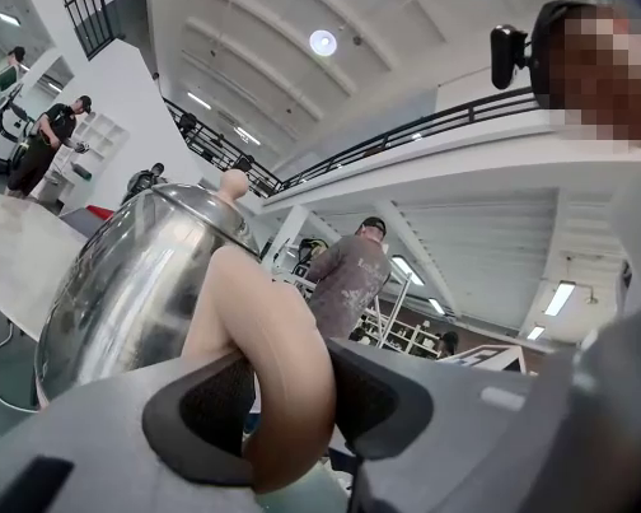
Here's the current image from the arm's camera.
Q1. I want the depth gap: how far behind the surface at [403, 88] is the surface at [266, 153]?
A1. The surface at [266, 153] is 13.9 ft farther back.

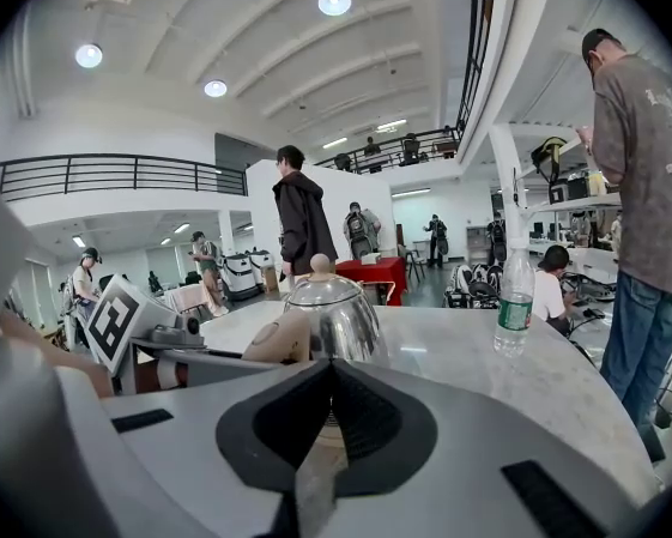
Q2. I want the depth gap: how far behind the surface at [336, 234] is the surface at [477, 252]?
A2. The surface at [477, 252] is 1.9 ft farther back.

